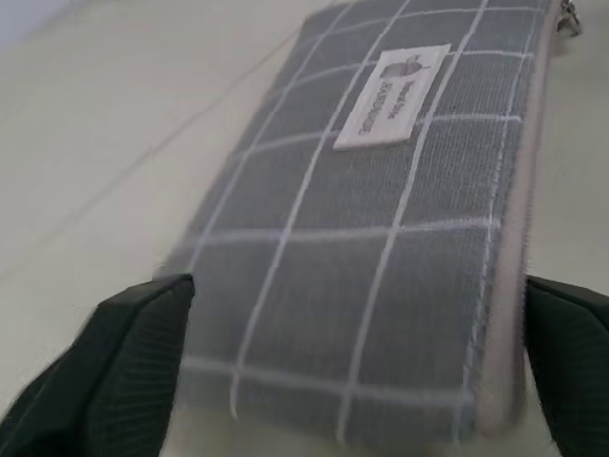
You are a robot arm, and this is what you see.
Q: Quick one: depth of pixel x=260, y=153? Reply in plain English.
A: Looking through the camera, pixel x=260, y=153 is about 16.8 centimeters away.
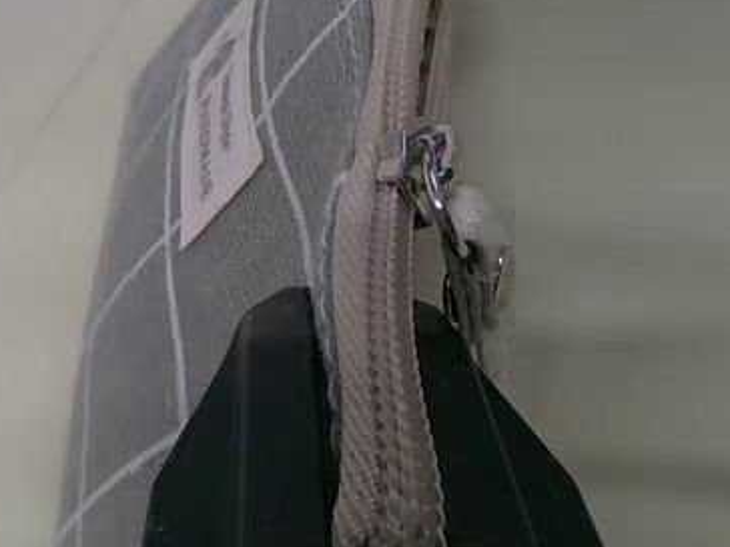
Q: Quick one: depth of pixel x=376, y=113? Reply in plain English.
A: Looking through the camera, pixel x=376, y=113 is about 9.3 centimeters away.
